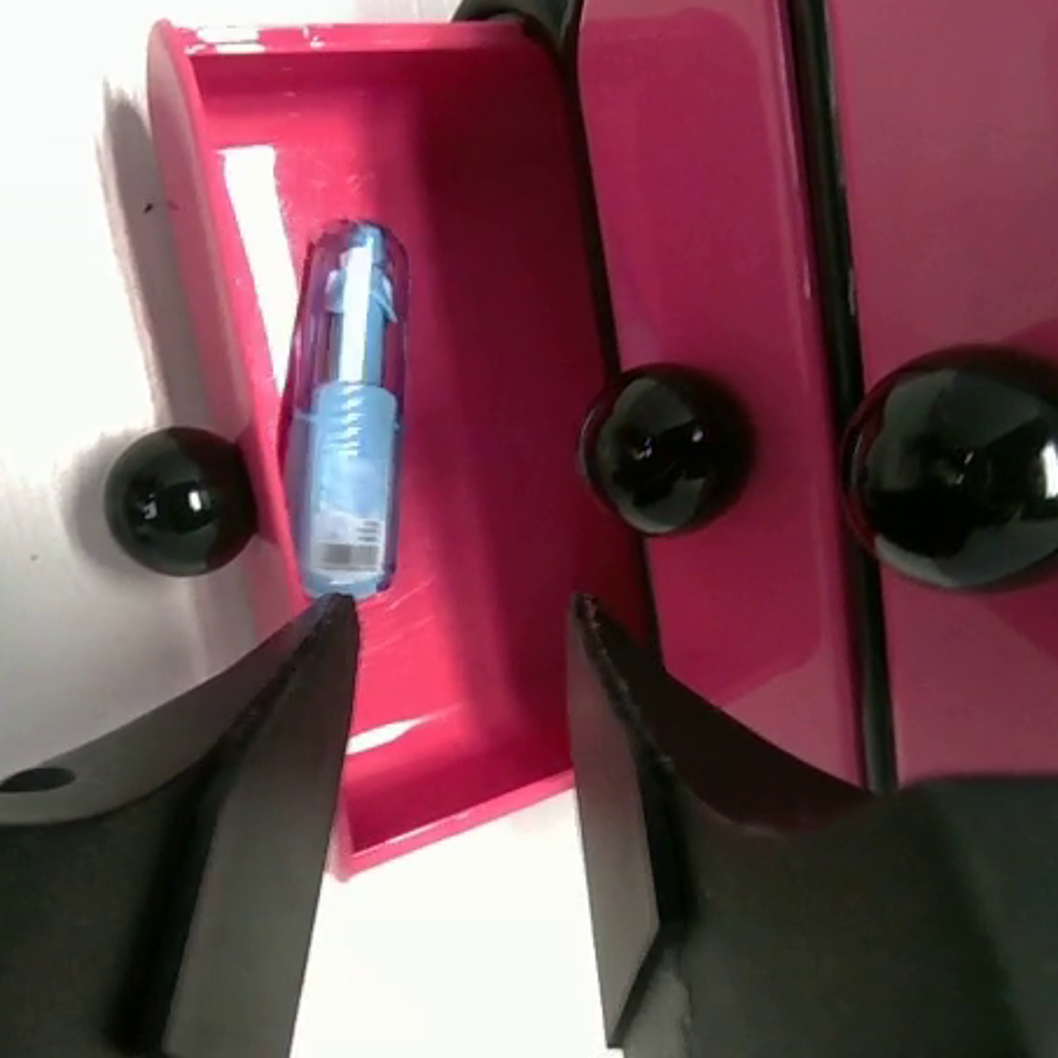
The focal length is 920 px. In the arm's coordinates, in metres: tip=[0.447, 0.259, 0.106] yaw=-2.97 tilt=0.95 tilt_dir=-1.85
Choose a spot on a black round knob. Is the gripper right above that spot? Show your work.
Black round knob: pixel (178, 493)
Spot straight below the gripper: (323, 570)
Error right in the image: about -0.032 m
Error up in the image: about 0.018 m
Image right, in the arm's axes = (cos(yaw), sin(yaw)) = (cos(-2.97), sin(-2.97)) = (-0.985, -0.171)
Image up, in the arm's axes = (-sin(yaw), cos(yaw)) = (0.171, -0.985)
Move = error right * image right + error up * image up = -0.032 * (-0.985, -0.171) + 0.018 * (0.171, -0.985) = (0.035, -0.012) m
New position = tip + move = (0.447, 0.259) + (0.035, -0.012) = (0.482, 0.247) m
Distance to move = sqrt(0.035^2 + (-0.012)^2) = 0.037 m
Lined up (within 0.02 m)? 0.037 >= 0.02, so no
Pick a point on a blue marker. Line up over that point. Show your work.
Blue marker: pixel (349, 330)
Spot straight below the gripper: (323, 570)
Error right in the image: about 0.006 m
Error up in the image: about 0.053 m
Image right, in the arm's axes = (cos(yaw), sin(yaw)) = (cos(-2.97), sin(-2.97)) = (-0.985, -0.171)
Image up, in the arm's axes = (-sin(yaw), cos(yaw)) = (0.171, -0.985)
Move = error right * image right + error up * image up = 0.006 * (-0.985, -0.171) + 0.053 * (0.171, -0.985) = (0.003, -0.053) m
New position = tip + move = (0.447, 0.259) + (0.003, -0.053) = (0.450, 0.206) m
Distance to move = sqrt(0.003^2 + (-0.053)^2) = 0.053 m
Already lined up (within 0.02 m)? 0.053 >= 0.02, so no
